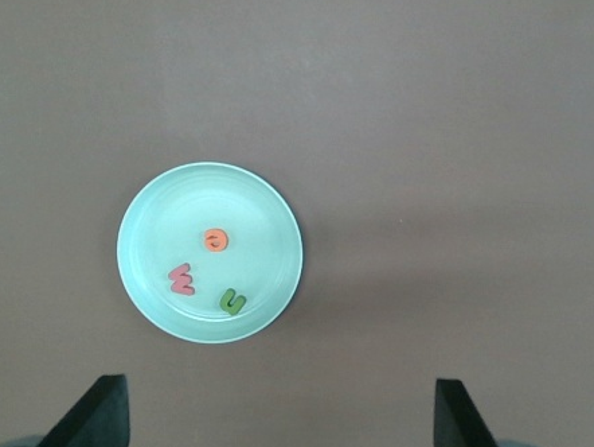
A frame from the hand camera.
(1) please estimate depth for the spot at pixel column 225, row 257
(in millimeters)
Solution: 585 millimeters
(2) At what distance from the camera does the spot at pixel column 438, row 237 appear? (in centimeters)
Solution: 56.9 centimeters
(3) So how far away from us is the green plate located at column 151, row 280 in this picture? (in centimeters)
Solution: 59.0 centimeters
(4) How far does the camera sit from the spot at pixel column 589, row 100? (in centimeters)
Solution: 53.7 centimeters
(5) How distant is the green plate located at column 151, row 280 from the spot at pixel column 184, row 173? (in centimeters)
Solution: 12.8 centimeters
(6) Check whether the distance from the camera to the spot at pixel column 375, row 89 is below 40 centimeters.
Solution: No
